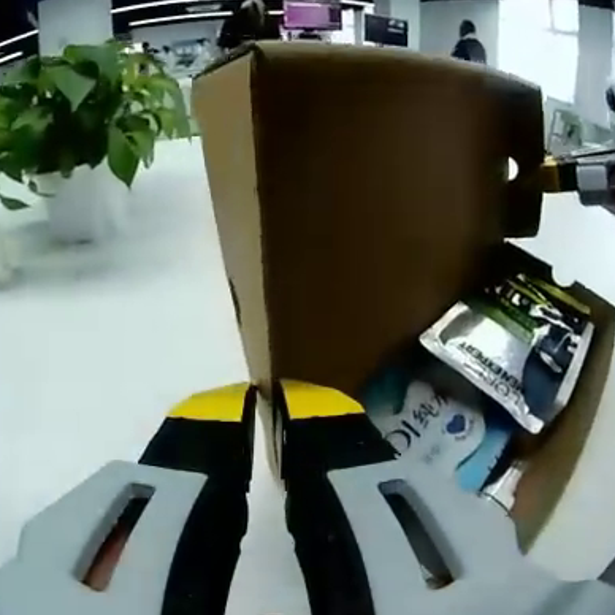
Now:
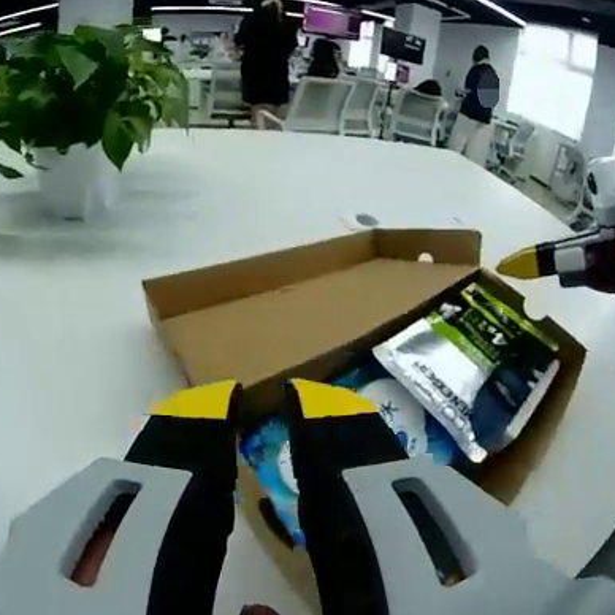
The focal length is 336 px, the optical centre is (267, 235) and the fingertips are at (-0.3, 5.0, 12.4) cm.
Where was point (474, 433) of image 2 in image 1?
[527, 405]
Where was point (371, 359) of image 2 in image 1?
[419, 346]
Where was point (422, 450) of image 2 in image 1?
[480, 431]
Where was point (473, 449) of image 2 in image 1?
[529, 421]
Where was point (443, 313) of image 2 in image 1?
[477, 291]
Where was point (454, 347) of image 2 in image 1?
[494, 324]
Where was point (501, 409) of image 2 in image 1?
[548, 378]
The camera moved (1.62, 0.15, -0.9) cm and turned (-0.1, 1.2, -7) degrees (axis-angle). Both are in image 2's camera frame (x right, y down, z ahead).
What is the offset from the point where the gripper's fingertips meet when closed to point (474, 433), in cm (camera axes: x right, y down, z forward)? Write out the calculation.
In image 1: (527, 405)
Lens distortion: too large to triangulate
Depth by eye ≈ 16.3 cm
Right of the camera ≈ 13.8 cm
Down from the camera ≈ 13.2 cm
From the fingertips = (right, down, depth) - fingertips = (13.8, 13.2, 16.3) - (-0.3, 5.0, 12.4) = (14.1, 8.2, 3.9) cm
Between the fingers? no
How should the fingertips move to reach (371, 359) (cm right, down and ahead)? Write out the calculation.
In image 1: (419, 346)
Lens distortion: too large to triangulate
Depth by eye ≈ 23.3 cm
Right of the camera ≈ 7.9 cm
Down from the camera ≈ 9.3 cm
From the fingertips = (right, down, depth) - fingertips = (7.9, 9.3, 23.3) - (-0.3, 5.0, 12.4) = (8.2, 4.3, 10.9) cm
Between the fingers? no
